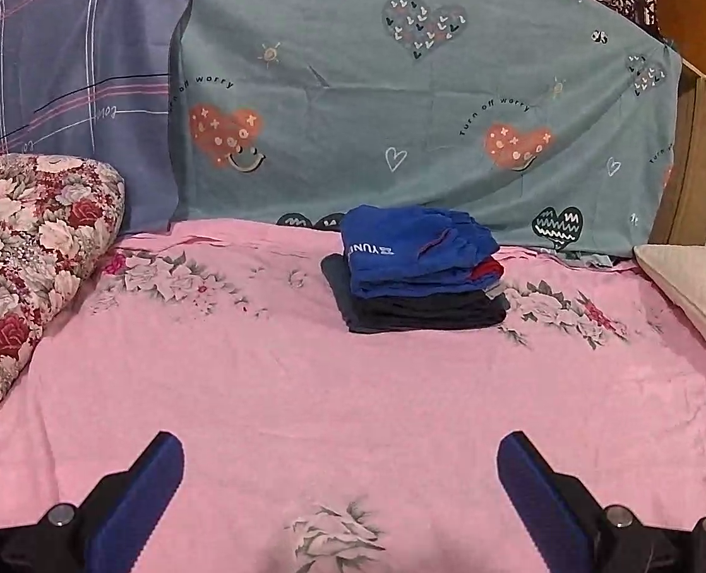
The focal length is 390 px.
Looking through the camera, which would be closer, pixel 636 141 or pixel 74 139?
pixel 74 139

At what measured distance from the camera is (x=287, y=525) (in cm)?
25.9

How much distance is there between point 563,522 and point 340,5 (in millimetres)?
792

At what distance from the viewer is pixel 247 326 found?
0.50m

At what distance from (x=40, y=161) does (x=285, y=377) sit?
62.9 cm

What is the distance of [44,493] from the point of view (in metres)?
0.23

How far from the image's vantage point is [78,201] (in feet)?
1.74

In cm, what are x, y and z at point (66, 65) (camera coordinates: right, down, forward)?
(-58.2, -48.5, 54.7)

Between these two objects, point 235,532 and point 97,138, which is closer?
point 235,532

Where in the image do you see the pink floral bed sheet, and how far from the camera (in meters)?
(312, 409), 0.389 meters

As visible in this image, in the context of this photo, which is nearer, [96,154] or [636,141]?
[96,154]

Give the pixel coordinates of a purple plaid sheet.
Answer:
[17,106]

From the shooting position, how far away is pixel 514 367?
477mm

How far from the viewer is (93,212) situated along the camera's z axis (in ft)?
1.81

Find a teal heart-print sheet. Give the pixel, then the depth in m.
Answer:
(420, 93), 0.687 m

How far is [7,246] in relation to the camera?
394mm

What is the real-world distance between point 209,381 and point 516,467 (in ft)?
1.25

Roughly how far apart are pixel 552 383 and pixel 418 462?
0.24 m

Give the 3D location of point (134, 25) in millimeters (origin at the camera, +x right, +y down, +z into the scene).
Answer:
(-399, -510, 527)

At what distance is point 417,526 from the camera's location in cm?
26.7
